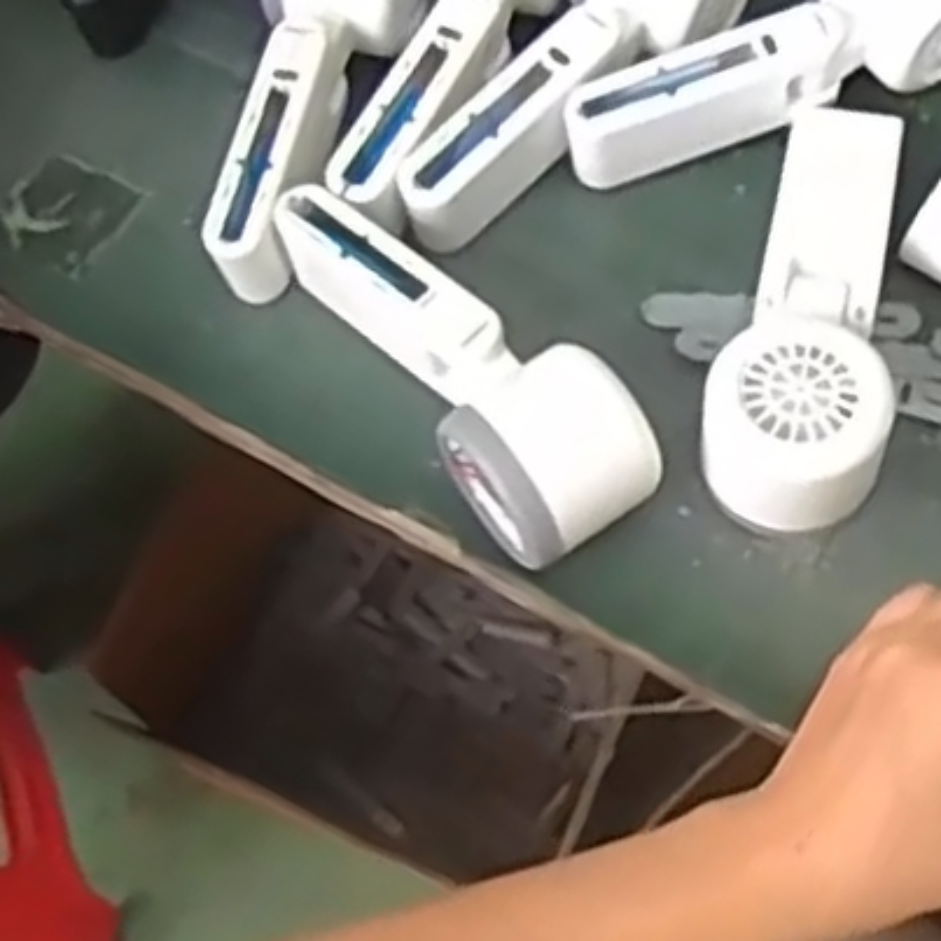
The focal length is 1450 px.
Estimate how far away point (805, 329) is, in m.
0.467
